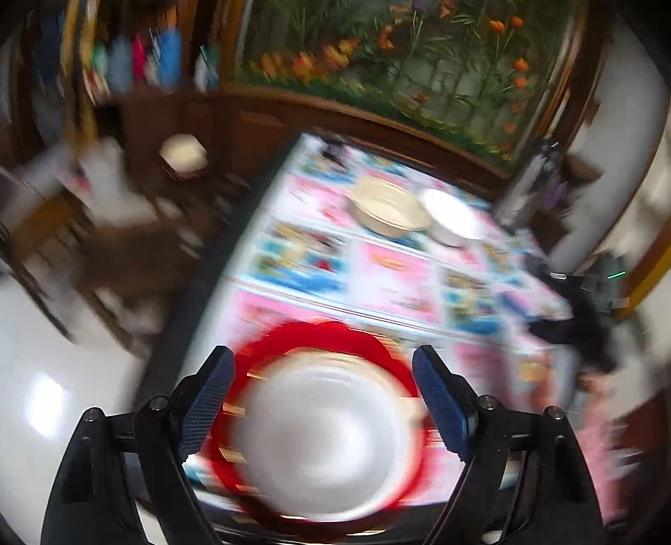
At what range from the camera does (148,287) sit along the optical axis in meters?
0.564

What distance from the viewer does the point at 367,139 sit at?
4.190ft

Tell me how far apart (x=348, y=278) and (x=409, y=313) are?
0.098 meters

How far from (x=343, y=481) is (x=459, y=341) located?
0.252 meters

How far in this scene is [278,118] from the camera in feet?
3.972

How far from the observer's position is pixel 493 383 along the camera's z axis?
1.003ft

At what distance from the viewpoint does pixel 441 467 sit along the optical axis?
0.210 metres

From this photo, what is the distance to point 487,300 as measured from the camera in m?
0.423

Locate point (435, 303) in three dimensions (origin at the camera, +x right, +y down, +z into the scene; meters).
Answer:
(0.152, 0.046, 0.379)

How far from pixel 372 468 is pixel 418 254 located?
0.349 meters

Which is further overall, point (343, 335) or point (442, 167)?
point (442, 167)

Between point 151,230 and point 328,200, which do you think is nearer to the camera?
point 328,200

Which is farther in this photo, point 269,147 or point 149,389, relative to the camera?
point 269,147

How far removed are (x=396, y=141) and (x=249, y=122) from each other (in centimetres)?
80.3

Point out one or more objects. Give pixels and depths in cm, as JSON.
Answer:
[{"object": "table", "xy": [392, 279], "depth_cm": 38.6}, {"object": "cream bowl", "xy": [387, 208], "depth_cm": 51.4}, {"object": "white plate", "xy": [319, 442], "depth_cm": 20.1}, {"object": "white bowl", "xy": [454, 219], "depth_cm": 53.4}, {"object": "red scalloped plate", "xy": [349, 335], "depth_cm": 25.3}]

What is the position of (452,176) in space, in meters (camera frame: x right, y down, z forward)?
(0.695, -0.567, 1.386)

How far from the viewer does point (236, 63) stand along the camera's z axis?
39.97 inches

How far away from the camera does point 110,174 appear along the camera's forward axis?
3.724ft
